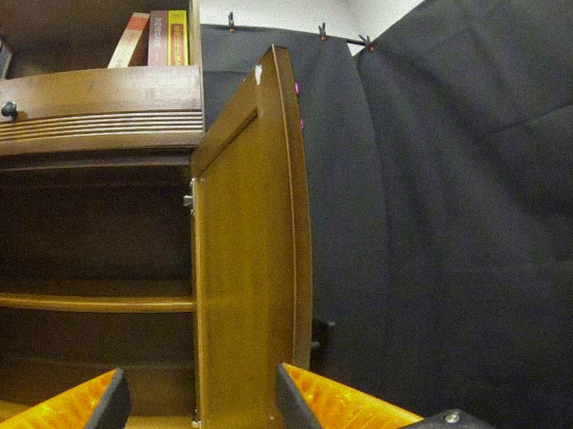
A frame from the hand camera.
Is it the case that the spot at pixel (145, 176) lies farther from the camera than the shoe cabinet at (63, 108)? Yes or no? yes
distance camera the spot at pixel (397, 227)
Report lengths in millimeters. 1152 mm
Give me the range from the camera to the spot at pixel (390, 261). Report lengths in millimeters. 1160 mm
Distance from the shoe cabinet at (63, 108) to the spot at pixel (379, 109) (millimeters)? 1168 mm
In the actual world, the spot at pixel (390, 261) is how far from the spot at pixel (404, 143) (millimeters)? 478 mm
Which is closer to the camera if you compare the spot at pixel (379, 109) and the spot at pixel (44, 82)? the spot at pixel (44, 82)
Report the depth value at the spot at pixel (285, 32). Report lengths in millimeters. 1223 mm
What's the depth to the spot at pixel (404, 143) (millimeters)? 1144 mm
